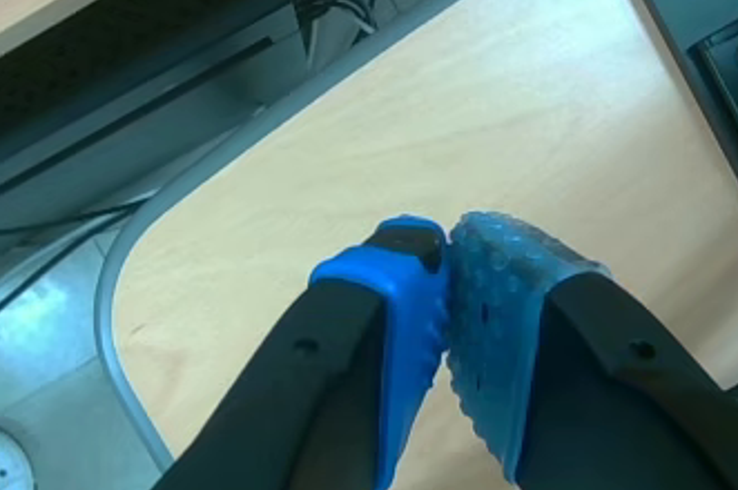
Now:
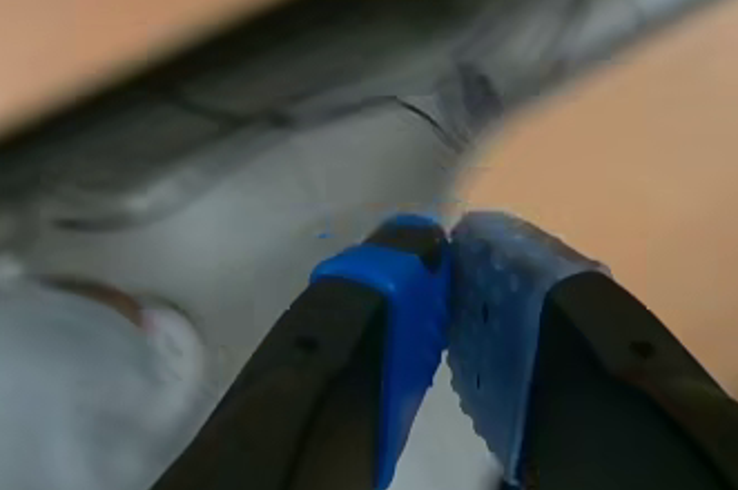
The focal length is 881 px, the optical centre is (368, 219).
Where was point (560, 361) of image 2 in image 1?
on the gripper
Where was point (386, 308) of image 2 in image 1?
on the gripper
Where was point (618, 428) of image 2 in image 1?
on the gripper
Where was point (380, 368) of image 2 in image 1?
on the gripper
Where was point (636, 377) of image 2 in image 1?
on the gripper
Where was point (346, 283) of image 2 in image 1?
on the gripper
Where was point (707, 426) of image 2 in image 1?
on the gripper
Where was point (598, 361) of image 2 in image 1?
on the gripper
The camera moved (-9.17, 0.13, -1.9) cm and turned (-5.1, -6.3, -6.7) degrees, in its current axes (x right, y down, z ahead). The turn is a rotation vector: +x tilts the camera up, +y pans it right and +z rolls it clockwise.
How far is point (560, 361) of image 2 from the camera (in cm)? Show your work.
In image 1: it moves with the camera, so can't triangulate
Estimated depth ≈ 9.7 cm
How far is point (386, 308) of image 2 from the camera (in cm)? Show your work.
In image 1: it moves with the camera, so can't triangulate
Estimated depth ≈ 10.3 cm
